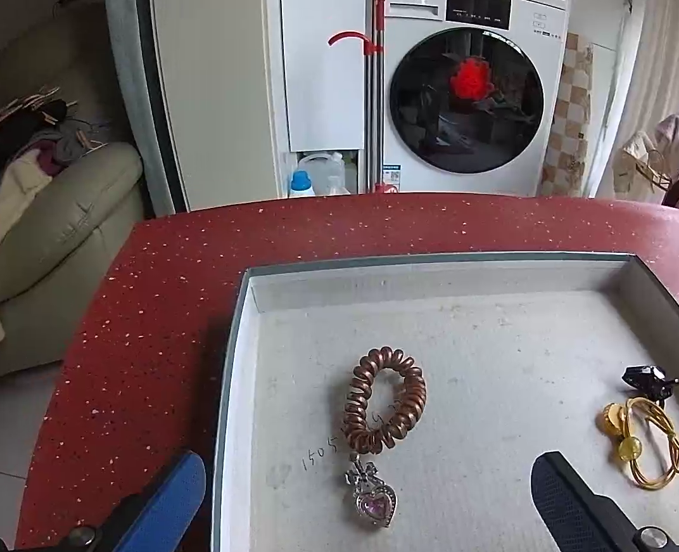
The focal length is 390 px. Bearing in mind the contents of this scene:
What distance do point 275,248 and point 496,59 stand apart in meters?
1.065

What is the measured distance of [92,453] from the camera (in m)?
0.177

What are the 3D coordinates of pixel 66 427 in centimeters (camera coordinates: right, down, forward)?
(-17.6, 8.6, 19.0)

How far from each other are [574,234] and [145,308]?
1.269 feet

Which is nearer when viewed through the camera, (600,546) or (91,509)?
(600,546)

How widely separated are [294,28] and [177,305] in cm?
104.3

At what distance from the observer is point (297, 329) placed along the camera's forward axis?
0.239 m

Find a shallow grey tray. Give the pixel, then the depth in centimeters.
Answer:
[235, 414], 16.9 centimeters

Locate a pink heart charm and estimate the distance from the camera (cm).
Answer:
(375, 506), 14.4 cm

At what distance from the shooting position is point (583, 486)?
0.239 ft

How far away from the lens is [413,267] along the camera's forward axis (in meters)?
0.243

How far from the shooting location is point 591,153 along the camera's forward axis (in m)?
1.237

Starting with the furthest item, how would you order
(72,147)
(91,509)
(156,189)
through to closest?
(156,189) → (72,147) → (91,509)

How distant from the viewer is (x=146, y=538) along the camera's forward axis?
2.60 inches

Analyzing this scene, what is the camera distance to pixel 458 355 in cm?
21.5

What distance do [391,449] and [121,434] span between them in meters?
0.155

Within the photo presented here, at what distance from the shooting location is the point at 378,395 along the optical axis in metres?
0.196

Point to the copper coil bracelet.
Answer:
(384, 401)

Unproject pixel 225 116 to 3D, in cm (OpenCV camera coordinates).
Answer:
(-27.4, -38.7, 85.7)

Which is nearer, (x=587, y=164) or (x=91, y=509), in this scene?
(x=91, y=509)
